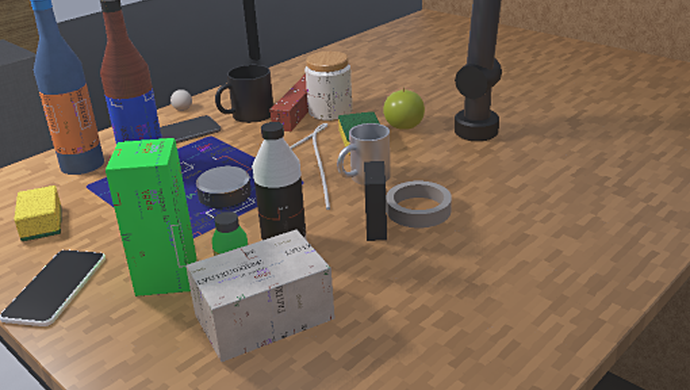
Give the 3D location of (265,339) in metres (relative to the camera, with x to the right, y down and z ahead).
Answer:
(-0.093, 0.169, 0.855)

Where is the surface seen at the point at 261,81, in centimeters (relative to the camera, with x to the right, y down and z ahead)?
(-16.0, -21.6, 138.0)

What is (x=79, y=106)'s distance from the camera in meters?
1.209

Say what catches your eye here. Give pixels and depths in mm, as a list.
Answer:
- box (291, 106): 1363 mm
- jar (329, 85): 1357 mm
- mug (248, 94): 1381 mm

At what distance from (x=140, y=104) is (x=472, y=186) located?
552 millimetres

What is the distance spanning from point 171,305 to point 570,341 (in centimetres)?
49.3

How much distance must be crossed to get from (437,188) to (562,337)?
0.335 metres

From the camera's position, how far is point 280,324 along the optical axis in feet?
2.807

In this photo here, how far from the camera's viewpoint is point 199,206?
114.4cm

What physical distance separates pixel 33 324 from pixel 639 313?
0.746 m

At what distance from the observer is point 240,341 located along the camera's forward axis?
0.838m

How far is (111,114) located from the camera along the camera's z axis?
1.177 m

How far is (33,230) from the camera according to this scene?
1.078 m

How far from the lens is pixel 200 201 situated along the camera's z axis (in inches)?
44.95

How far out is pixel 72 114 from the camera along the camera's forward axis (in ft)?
3.958
